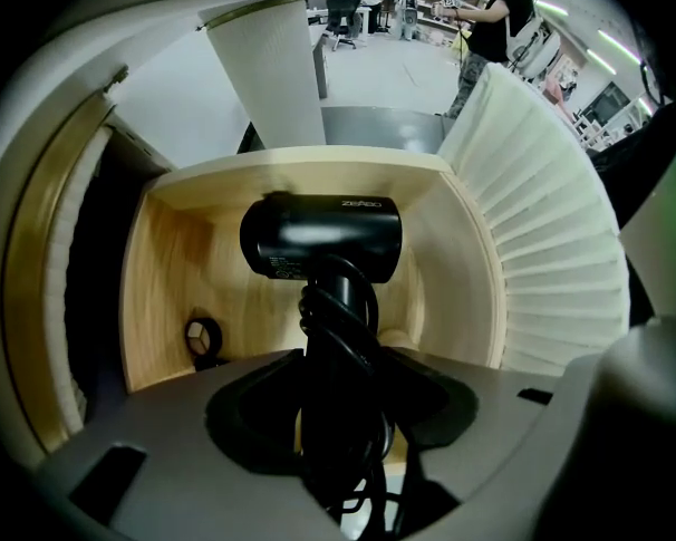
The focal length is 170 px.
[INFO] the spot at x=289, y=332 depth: 7.2 in.
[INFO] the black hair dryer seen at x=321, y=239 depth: 4.1 in.
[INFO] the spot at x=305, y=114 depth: 19.1 in.
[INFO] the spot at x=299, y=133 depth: 21.4 in.
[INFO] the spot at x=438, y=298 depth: 6.1 in.
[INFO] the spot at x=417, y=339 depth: 6.8 in.
